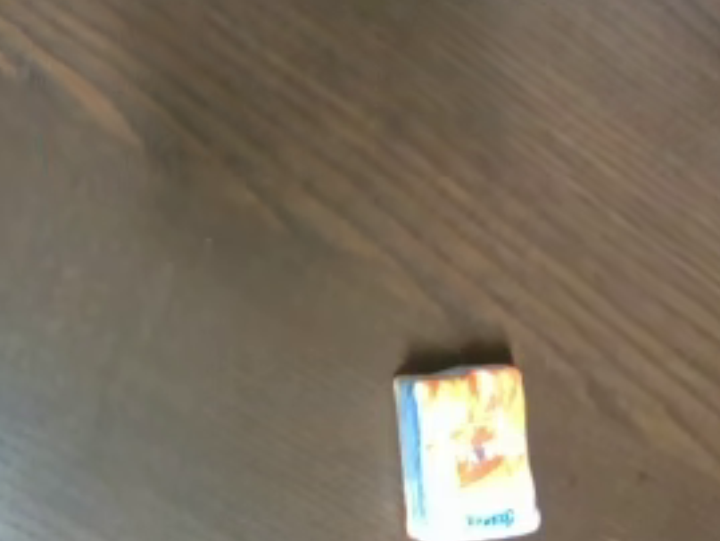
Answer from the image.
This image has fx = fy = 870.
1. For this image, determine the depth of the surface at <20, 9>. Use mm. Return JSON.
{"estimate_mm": 364}
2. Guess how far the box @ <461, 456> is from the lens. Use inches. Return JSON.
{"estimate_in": 15.3}
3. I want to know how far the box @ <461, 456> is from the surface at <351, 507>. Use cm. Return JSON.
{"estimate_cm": 5.6}
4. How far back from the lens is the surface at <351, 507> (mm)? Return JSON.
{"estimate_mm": 399}
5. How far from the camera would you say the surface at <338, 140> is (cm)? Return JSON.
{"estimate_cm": 41.0}
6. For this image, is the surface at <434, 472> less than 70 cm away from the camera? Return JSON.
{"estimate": true}
